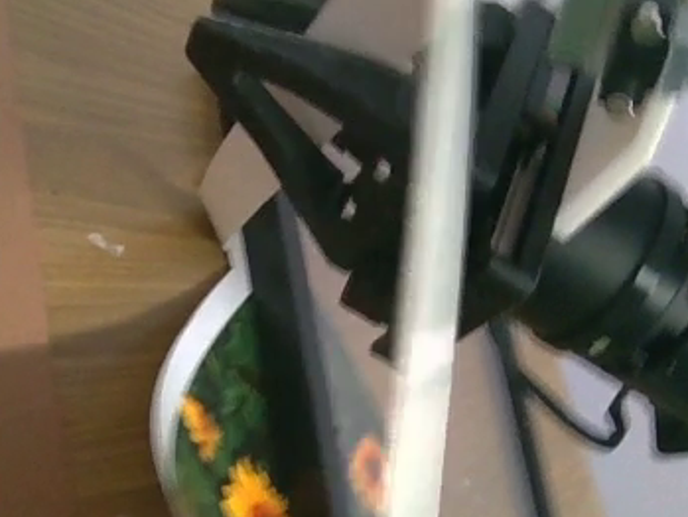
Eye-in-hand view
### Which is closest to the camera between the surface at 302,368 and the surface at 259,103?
surface at 259,103

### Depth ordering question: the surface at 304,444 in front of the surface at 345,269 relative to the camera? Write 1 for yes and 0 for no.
0

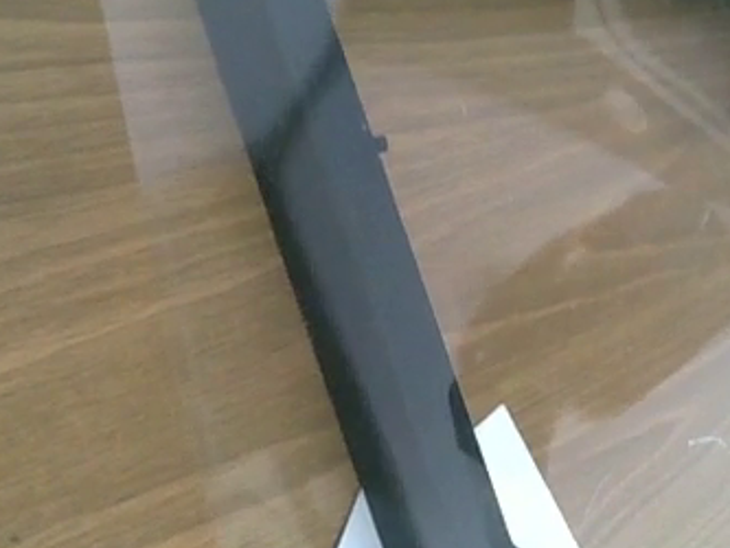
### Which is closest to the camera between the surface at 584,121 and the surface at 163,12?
surface at 163,12

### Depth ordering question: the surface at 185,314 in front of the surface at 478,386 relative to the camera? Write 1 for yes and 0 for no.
1

